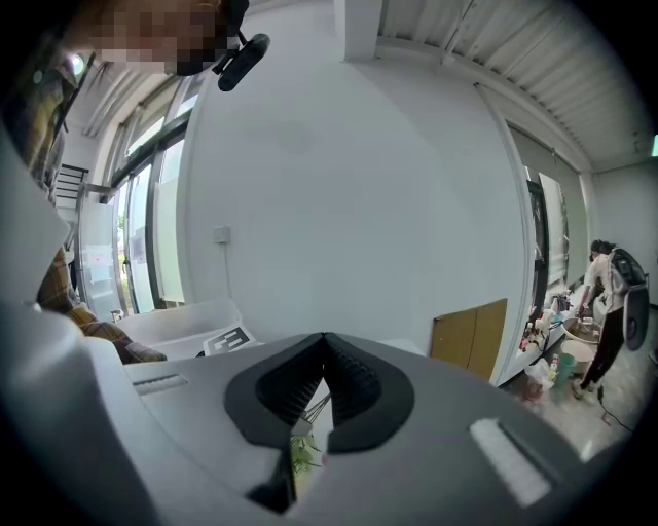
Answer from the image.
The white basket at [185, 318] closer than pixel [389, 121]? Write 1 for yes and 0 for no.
1
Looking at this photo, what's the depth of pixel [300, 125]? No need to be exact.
650 mm.
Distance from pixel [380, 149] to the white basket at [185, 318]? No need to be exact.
1051 mm.
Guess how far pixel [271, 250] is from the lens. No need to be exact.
719 mm.
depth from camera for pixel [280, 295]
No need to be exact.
731 mm.
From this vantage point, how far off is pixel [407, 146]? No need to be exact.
620 mm.
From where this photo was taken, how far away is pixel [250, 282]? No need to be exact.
741 mm.
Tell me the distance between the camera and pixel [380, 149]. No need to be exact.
634 mm.
